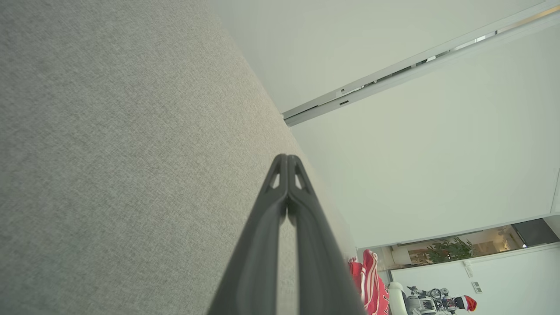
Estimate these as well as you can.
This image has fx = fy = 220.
What is the range offset of the spot at pixel x=516, y=163 behind the spot at pixel x=131, y=31?

66.3 cm

From the camera, how far is the spot at pixel x=288, y=235?

32.3 cm

Which sits closer to the camera, the spot at pixel x=147, y=254 or the spot at pixel x=252, y=37, in this frame?

the spot at pixel x=147, y=254

I'm checking: the spot at pixel x=103, y=43 further than 26 cm from the camera? Yes or no?

no

What's the range from the camera to the spot at pixel x=131, y=217?

15.6 cm

Not the pixel distance, the real one: how far is the spot at pixel x=131, y=31 from the spot at pixel x=131, y=217?

17.3 cm

